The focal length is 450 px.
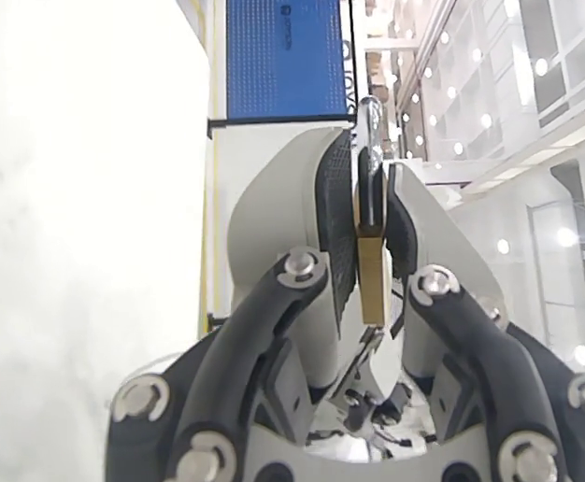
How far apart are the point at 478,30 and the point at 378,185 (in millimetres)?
6324

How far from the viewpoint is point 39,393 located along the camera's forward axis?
0.354 meters

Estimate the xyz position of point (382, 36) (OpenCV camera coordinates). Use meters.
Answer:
(1.248, -2.911, 5.987)

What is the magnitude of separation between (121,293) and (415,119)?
6.908m

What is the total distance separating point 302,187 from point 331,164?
1.1cm

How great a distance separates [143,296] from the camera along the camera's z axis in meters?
0.529

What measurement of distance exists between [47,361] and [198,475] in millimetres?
341

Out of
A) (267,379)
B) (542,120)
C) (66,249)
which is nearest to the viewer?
(267,379)

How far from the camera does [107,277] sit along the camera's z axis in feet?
1.455

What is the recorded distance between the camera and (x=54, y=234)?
1.180 feet

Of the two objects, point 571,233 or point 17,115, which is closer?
point 17,115

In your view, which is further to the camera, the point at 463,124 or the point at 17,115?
the point at 463,124

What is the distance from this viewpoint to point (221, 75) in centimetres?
337.3

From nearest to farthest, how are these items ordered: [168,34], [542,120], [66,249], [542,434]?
[542,434]
[66,249]
[168,34]
[542,120]

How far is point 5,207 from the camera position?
1.001ft

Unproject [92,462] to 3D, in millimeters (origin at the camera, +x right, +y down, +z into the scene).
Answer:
(-167, 187, 435)

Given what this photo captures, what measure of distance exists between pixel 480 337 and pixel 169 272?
568 millimetres

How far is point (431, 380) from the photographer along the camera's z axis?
0.090m

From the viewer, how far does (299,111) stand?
3.299 m

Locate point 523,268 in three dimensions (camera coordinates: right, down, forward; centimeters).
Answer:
(300.6, 39.8, 553.5)

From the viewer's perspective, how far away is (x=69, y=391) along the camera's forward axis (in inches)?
15.47

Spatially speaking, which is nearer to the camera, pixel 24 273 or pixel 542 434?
pixel 542 434

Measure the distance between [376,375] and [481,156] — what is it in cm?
641.8
